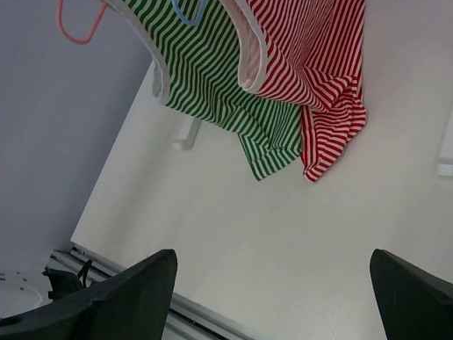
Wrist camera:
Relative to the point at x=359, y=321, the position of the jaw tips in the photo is higher.
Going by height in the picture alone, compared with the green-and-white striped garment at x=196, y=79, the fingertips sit lower.
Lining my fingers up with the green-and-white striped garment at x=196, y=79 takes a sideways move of 11.2 cm left.
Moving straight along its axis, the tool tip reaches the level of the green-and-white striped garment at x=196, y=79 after 37.9 cm.
